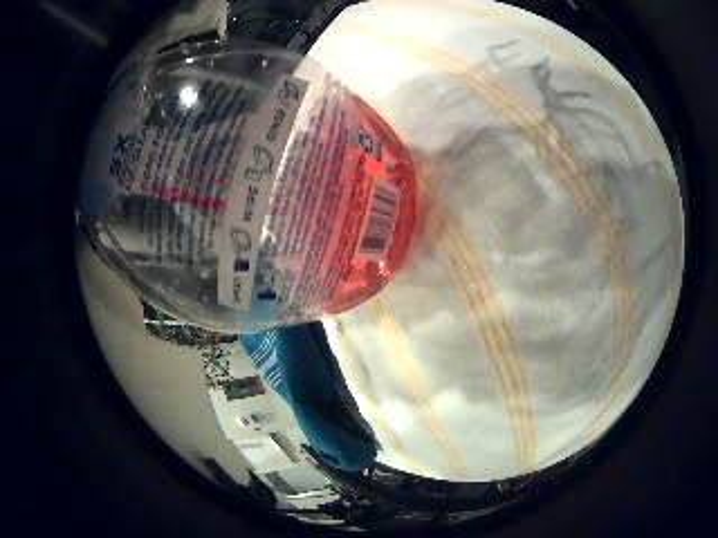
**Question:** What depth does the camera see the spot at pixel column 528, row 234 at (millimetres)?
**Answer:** It's about 60 millimetres away.

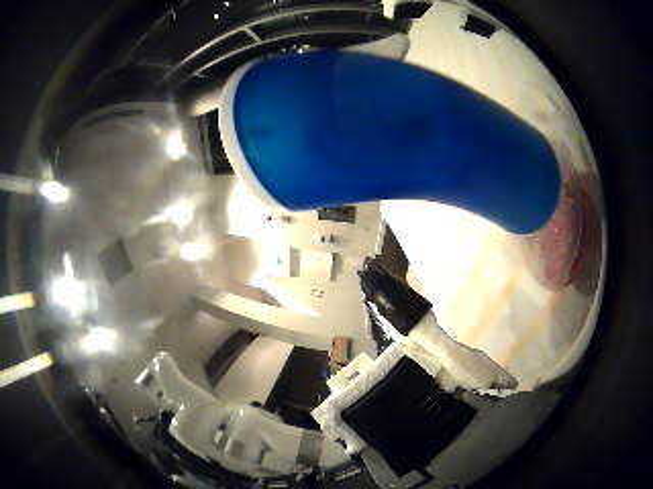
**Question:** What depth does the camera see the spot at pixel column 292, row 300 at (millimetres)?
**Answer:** It's about 3489 millimetres away.

